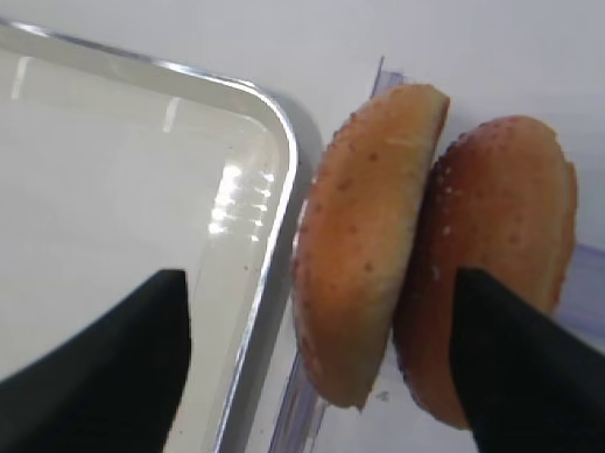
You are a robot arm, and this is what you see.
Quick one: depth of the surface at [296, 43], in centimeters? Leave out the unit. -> 23.4
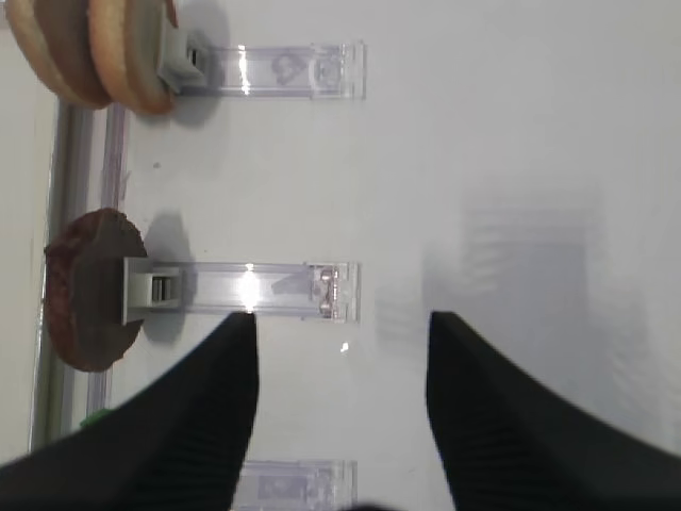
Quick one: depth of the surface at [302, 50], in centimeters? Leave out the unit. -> 35.6
